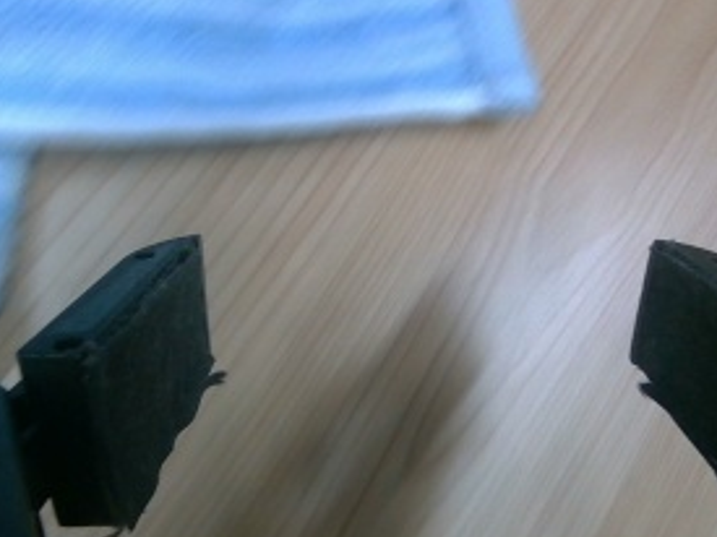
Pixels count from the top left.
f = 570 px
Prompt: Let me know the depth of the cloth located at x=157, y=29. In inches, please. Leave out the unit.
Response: 5.8

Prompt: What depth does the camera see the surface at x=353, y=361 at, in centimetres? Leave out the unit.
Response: 14.1

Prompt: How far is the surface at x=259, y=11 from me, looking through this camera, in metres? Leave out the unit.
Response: 0.151

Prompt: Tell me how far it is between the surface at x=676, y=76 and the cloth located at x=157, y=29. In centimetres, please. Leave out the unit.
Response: 14.5

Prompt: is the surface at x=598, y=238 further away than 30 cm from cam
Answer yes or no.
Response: no

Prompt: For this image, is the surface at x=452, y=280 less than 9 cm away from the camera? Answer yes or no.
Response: no

